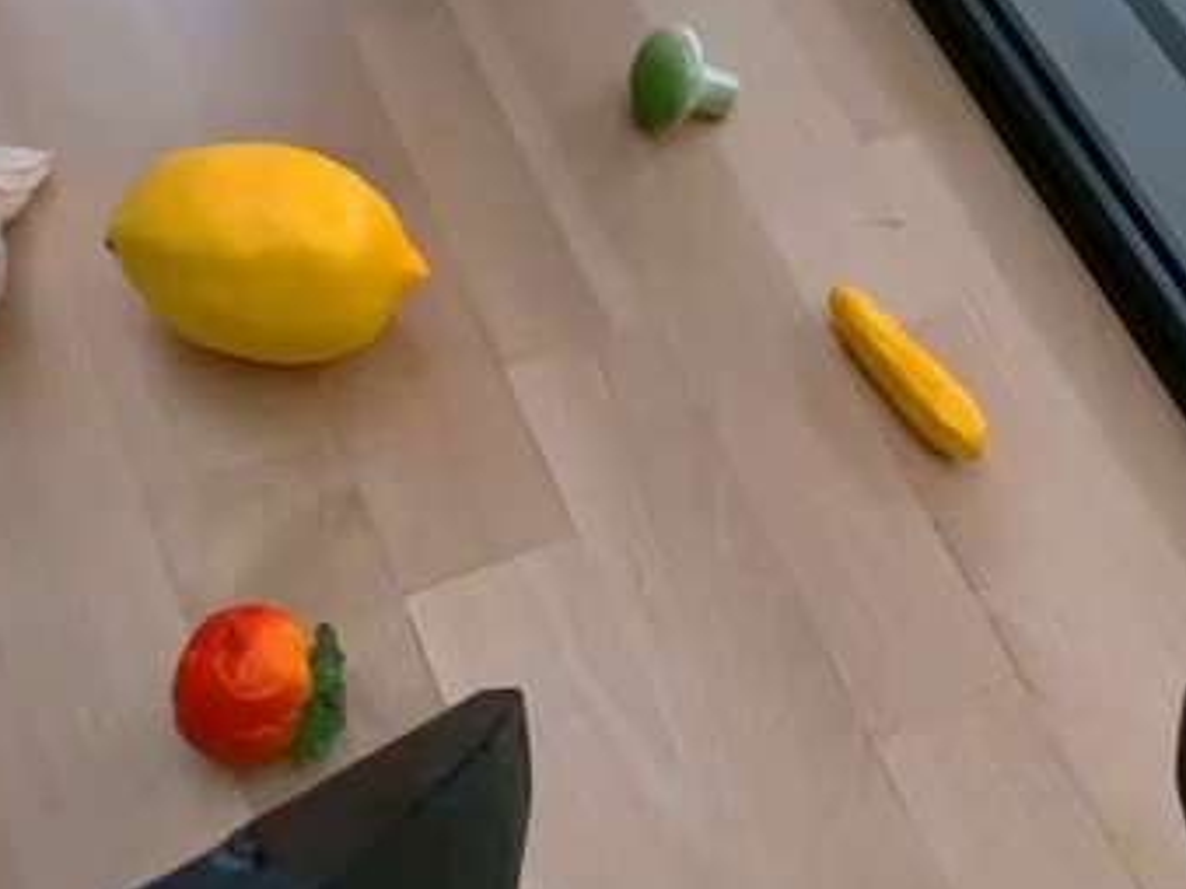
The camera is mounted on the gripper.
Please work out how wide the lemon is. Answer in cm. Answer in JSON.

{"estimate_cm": 6.2}

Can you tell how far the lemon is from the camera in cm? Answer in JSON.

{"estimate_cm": 25.9}

